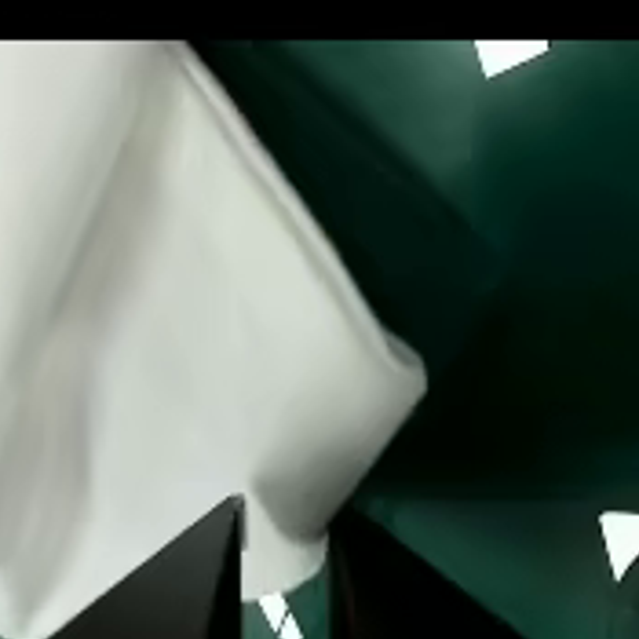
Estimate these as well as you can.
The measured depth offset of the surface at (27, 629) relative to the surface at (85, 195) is 12.4 centimeters.
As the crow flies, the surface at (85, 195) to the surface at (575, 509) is 9.9 centimeters.
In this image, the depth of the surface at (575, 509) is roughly 14.1 centimeters.
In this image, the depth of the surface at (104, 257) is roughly 15.4 centimeters.
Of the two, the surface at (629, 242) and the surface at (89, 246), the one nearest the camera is the surface at (629, 242).
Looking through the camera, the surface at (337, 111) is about 12.0 centimeters away.
